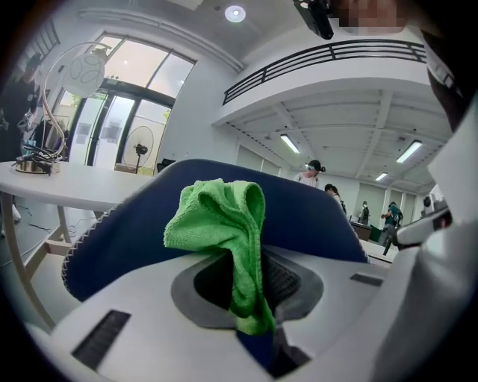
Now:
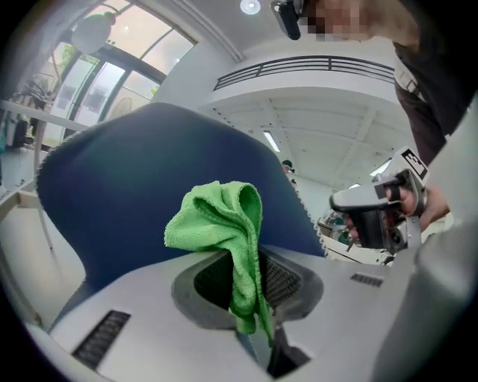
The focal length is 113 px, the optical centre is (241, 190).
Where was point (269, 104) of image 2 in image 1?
[281, 107]
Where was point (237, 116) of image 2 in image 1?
[250, 125]
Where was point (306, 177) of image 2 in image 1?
[331, 174]
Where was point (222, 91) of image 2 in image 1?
[231, 104]
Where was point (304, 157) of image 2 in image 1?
[326, 153]
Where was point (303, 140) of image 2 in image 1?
[322, 137]
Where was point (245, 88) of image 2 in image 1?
[254, 96]
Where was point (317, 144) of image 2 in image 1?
[338, 138]
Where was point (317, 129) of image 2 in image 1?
[334, 123]
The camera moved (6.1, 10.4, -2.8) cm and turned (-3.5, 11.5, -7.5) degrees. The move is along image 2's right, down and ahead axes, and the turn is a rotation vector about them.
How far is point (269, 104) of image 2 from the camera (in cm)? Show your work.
Match in image 1: (281, 107)
Lens distortion: too large to triangulate
Depth ≈ 204.2 cm
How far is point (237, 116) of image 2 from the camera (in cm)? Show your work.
Match in image 1: (250, 125)
Lens distortion: too large to triangulate
Depth ≈ 309.7 cm
